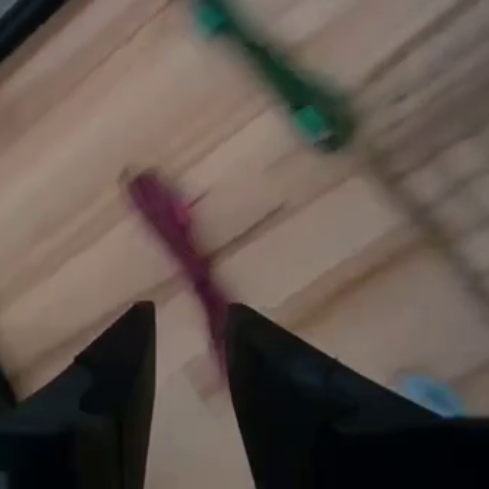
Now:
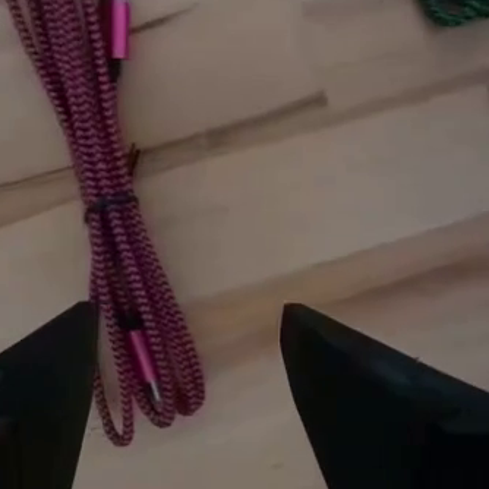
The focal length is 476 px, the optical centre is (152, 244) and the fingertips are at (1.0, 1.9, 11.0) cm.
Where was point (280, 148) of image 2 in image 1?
[273, 233]
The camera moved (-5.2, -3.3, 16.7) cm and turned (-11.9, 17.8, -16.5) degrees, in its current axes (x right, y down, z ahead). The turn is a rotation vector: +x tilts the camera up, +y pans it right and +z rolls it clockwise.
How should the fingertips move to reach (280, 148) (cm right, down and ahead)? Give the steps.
Match in image 1: (273, 233)
Lens distortion: small
With the camera's turn undone = (273, 233) rotated by (11.9, -17.8, 16.5) degrees = (137, 148)
Parallax in x = 137 - 280 = -143 px
Pixels from centre = 137 - 152 = -15 px
Depth = (focal length × move right - pixels from centre × move ahead) / parallax = (476 × (-5.2) - (-15) × 16.7) / (-143) = (-2475.2 - (-250.5)) / (-143) = -2224.7 / (-143) = 15.6 cm
Right of the camera = (x - centre x) × depth / focal length = (280 - 152) × 15.6 / 476 = 4.2 cm
Down from the camera = (y - centre y) × depth / focal length = (148 - 244) × 15.6 / 476 = -3.1 cm
From the fingertips = (right, down, depth) - fingertips = (4.2, -3.1, 15.6) - (1.0, 1.9, 11.0) = (3.2, -5.0, 4.6) cm
Between the fingers? no
